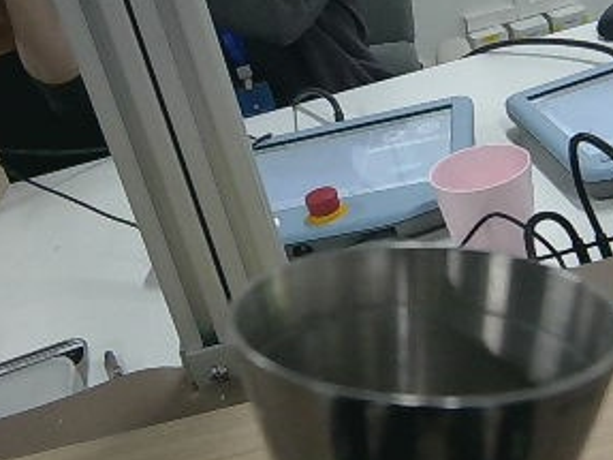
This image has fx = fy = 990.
[request] how far away is the spot at (611, 39) from the camera in this shot
[reply] approx. 1.105 meters
[request] Which one is deeper in the image, the spot at (475, 63) or the jigger @ (421, 439)?
[reply] the spot at (475, 63)
[request] For my depth test, please say which of the spot at (321, 274) and the spot at (28, 193) is the farther object.
[reply] the spot at (28, 193)
[request] How distant is the spot at (387, 418) from the spot at (242, 178)?
[reply] approx. 0.389 meters
